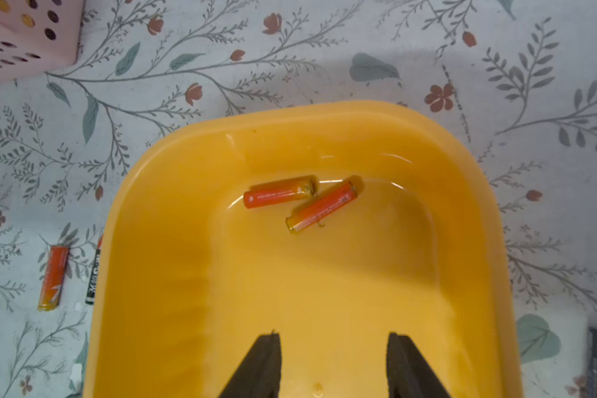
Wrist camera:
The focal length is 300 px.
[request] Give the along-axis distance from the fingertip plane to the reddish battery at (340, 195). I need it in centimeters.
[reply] Looks like 8.7 centimeters.
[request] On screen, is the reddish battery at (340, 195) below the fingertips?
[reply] No.
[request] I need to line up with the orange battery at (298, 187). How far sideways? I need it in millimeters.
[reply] That's 21 millimeters to the left.
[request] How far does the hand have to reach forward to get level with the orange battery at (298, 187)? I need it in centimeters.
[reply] Approx. 9.4 centimeters.
